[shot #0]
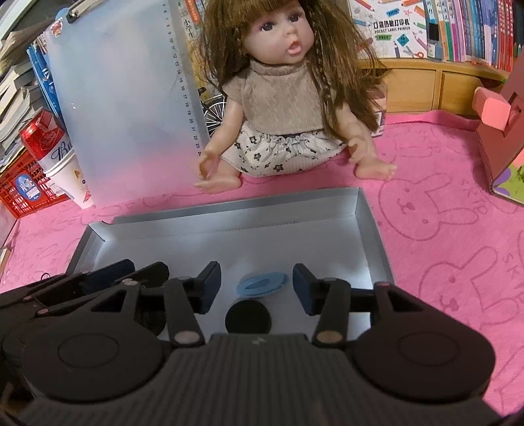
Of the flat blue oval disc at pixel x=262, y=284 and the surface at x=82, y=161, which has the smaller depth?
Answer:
The flat blue oval disc at pixel x=262, y=284
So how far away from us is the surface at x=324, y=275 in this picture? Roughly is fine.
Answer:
Around 7 inches
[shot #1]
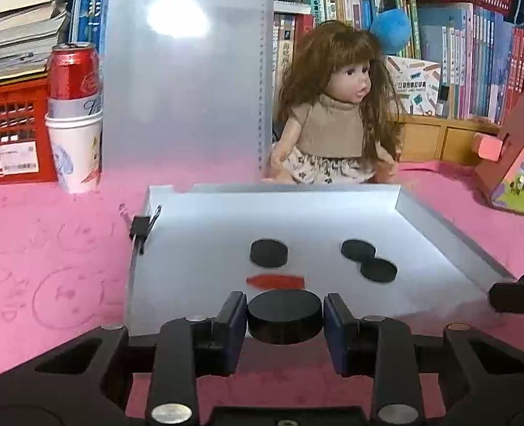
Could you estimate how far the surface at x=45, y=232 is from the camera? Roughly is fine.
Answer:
Around 14 inches
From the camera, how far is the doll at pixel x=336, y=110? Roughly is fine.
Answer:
Around 20 inches
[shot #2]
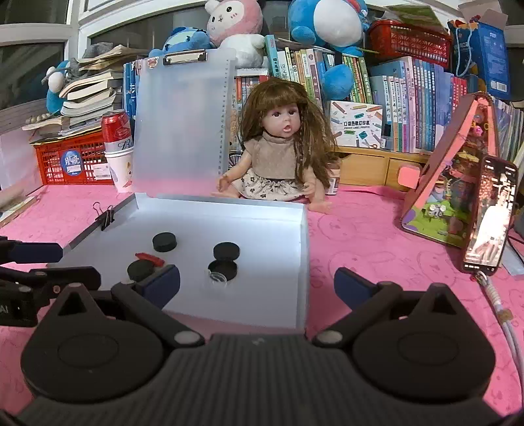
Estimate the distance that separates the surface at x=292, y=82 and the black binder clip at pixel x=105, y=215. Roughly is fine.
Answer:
Around 15 inches
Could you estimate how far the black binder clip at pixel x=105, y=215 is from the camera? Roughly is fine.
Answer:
Around 13 inches
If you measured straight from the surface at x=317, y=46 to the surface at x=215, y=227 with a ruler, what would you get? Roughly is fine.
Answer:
Around 18 inches
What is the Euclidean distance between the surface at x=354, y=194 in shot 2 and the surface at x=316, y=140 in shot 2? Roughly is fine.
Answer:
Around 6 inches
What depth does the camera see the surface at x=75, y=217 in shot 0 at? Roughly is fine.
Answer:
Around 13 inches
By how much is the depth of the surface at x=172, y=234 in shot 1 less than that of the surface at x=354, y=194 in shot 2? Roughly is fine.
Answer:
5 inches
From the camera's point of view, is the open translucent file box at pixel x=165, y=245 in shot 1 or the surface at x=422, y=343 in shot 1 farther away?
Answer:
The open translucent file box at pixel x=165, y=245 in shot 1
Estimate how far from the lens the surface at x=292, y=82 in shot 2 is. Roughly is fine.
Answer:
Around 15 inches
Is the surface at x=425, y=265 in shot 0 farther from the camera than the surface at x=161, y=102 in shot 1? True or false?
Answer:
False
